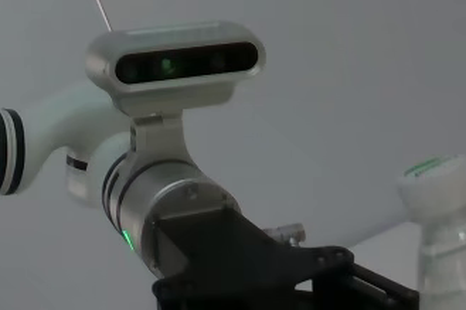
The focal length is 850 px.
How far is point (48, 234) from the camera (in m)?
0.878
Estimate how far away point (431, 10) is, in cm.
95.4
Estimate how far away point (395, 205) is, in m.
0.943
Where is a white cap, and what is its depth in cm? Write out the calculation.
Pixel: (438, 187)
Opposite edges: (427, 160), (451, 213)
Span in pixels = √((451 − 427)² + (213 − 160)²) = 58 px
Real span ≈ 2.4 cm
Depth = focal length × real span / span in pixels = 850 × 2.4 / 58 = 35.2 cm
